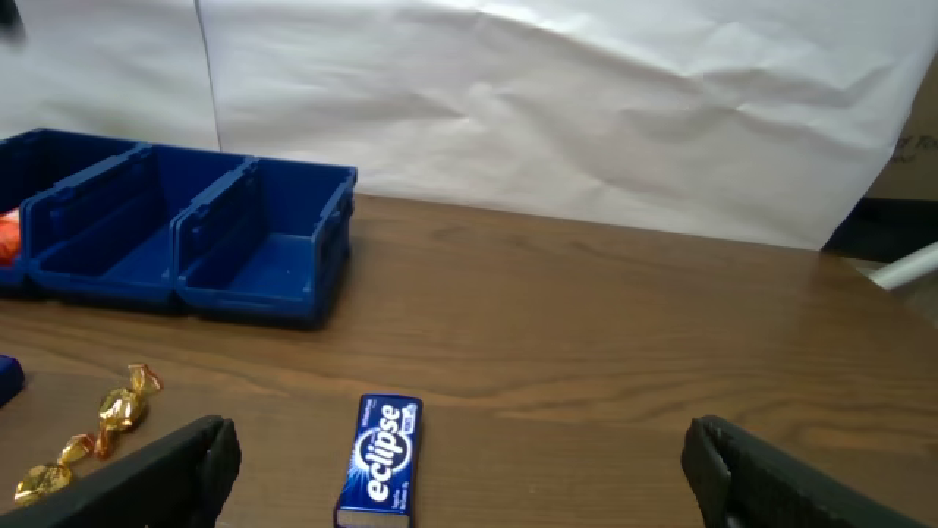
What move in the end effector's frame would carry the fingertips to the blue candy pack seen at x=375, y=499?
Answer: Move the gripper 4.6 centimetres left, 13.6 centimetres down and 7.8 centimetres forward.
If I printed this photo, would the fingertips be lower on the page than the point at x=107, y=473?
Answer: No.
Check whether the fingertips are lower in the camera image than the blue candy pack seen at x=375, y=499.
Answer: No.
